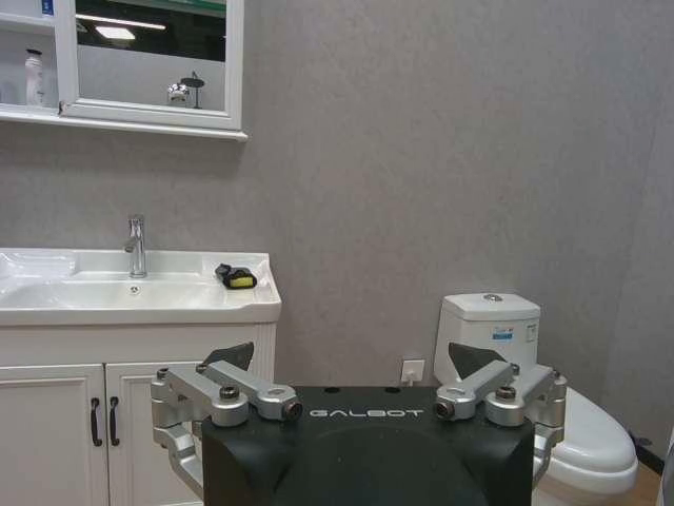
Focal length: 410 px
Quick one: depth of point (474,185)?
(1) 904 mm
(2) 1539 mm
(2) 1539 mm
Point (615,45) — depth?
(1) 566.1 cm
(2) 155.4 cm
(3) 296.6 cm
(2) 155.4 cm
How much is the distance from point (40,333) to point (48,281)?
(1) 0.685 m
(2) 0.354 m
(2) 0.354 m
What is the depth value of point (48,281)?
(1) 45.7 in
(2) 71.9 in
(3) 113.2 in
(1) 45.7 in
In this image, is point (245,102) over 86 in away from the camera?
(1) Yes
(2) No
(2) No
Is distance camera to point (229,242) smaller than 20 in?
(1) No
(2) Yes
(1) No
